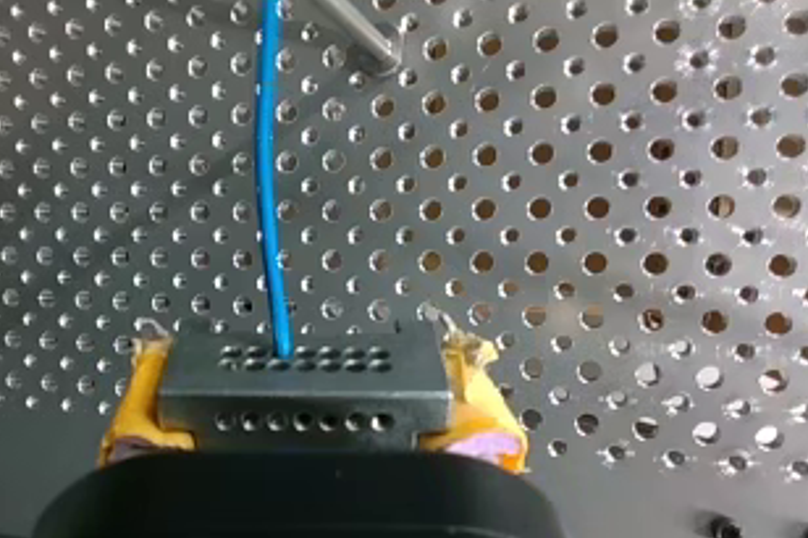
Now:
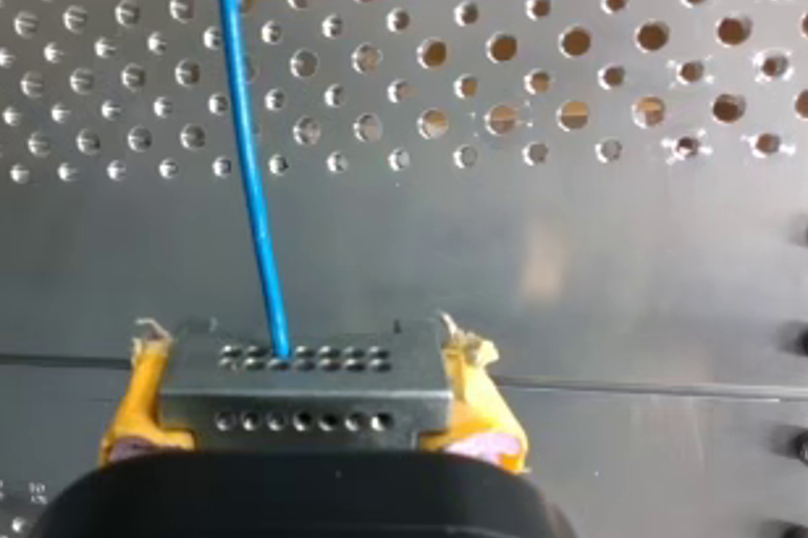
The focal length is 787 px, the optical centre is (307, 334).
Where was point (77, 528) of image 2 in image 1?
on the gripper
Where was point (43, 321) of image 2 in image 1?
hidden
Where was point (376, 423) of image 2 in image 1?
moved
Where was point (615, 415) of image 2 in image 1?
out of view
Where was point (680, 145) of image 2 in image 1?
[613, 451]
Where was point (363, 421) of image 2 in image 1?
moved
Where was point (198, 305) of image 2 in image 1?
hidden
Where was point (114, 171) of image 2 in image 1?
hidden
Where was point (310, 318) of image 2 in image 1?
out of view
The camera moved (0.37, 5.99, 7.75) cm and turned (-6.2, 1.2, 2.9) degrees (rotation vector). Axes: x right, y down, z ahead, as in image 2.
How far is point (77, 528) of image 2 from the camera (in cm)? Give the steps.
Match in image 1: it moves with the camera, so can't triangulate
Depth by eye ~ 7.9 cm
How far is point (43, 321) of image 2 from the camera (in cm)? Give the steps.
Match in image 1: hidden, so can't triangulate
Depth by eye ~ 30.6 cm
